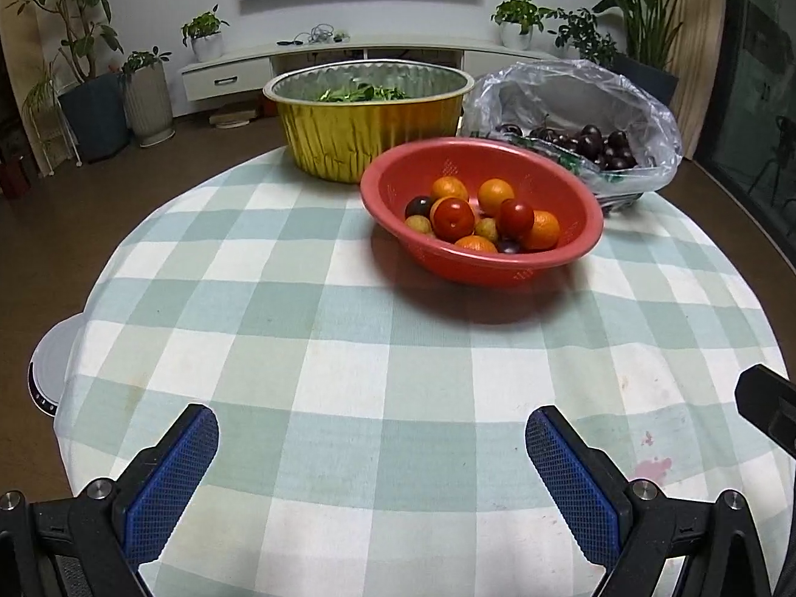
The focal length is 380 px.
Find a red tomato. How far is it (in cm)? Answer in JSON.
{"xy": [454, 220], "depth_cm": 25.9}
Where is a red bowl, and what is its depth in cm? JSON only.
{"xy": [404, 174], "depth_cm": 32.3}
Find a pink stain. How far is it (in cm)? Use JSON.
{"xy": [654, 470], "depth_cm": 16.3}
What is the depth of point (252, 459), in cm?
18.8
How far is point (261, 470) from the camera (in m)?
0.184
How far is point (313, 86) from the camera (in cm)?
44.8
